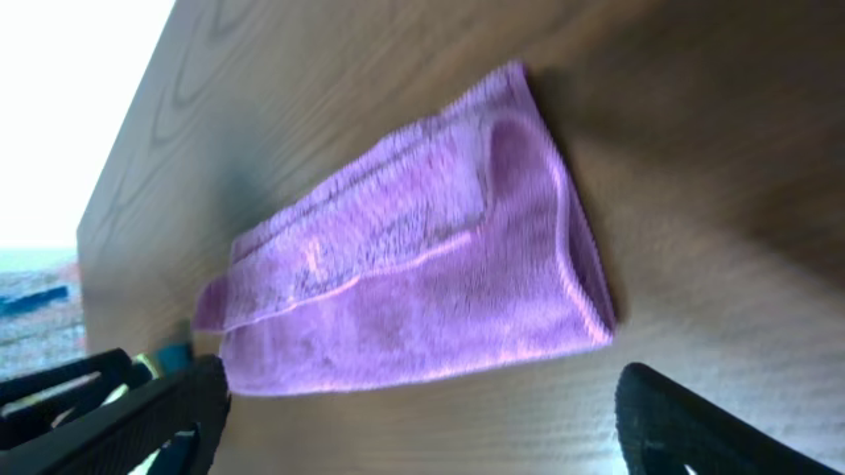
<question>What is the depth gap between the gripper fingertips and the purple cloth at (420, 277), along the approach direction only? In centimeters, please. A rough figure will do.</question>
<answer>about 12 centimeters</answer>
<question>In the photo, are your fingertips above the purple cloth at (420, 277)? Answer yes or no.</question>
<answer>no</answer>
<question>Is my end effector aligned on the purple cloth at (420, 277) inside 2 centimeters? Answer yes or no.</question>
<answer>no</answer>
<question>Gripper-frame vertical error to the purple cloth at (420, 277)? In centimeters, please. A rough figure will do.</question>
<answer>down: 4 centimeters</answer>
